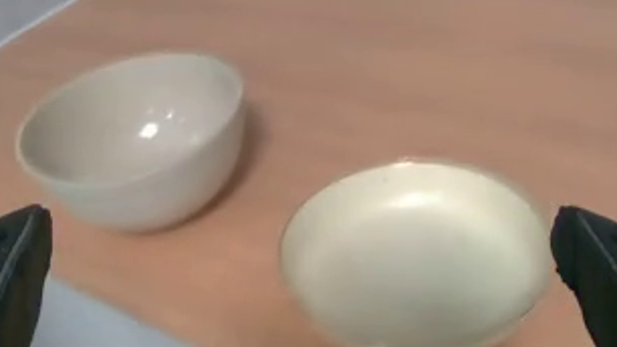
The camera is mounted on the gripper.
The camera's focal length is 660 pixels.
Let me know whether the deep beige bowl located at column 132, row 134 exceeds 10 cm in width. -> Yep
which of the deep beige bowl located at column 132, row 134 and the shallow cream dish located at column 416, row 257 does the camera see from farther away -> The deep beige bowl
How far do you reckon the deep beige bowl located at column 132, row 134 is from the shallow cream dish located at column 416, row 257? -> 23.3 cm
